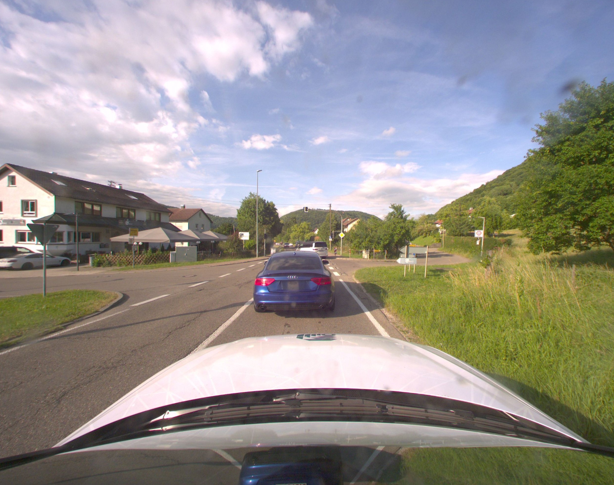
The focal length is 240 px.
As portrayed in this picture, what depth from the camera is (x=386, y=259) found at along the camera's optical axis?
2657cm

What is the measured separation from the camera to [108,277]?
15469 millimetres

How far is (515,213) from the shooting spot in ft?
33.9

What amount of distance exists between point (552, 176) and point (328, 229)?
44233 millimetres

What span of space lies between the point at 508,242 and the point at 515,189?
18044 mm

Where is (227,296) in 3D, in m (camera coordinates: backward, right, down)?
(-7.41, -2.44, 1.64)

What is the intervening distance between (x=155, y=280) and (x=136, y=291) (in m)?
3.08

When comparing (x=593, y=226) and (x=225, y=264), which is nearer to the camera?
(x=593, y=226)

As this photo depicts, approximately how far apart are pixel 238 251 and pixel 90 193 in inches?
770

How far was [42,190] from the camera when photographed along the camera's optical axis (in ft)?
81.3

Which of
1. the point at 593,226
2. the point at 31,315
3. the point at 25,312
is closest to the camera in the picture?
the point at 31,315

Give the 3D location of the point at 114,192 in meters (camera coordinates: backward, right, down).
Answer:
(-35.20, -27.75, -7.13)

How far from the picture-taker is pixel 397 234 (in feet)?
95.5

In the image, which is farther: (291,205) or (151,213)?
(291,205)

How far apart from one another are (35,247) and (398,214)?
39154mm

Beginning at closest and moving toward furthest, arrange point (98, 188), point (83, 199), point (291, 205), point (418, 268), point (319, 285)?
point (319, 285), point (418, 268), point (83, 199), point (98, 188), point (291, 205)

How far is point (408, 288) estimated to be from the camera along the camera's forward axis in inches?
309

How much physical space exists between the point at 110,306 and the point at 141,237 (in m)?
21.3

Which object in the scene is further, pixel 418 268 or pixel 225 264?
pixel 225 264

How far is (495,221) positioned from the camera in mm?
38647

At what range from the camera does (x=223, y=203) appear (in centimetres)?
4461

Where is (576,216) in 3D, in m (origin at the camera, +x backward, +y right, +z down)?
(-8.65, 10.07, -0.94)

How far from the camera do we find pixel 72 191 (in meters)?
27.8
